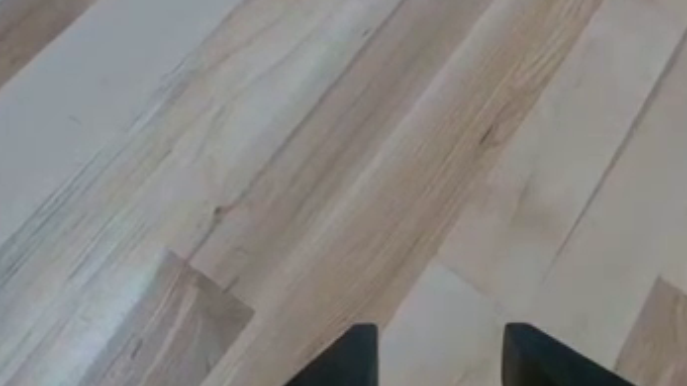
Please compute the straight-line distance between the spot at pixel (406, 230) and the spot at pixel (119, 169). I need it in millimetres. Number only. Answer: 116
Please tell me the depth of the spot at pixel (119, 169) as seen from the camera. I need it in millimetres. Number only. Answer: 256
What's the distance from my viewpoint to the spot at pixel (618, 4)? I need it in millimetres. Number only. Answer: 327
I'd like the distance from the camera to the spot at pixel (406, 230). I need it in millimetres. Number only. Answer: 264
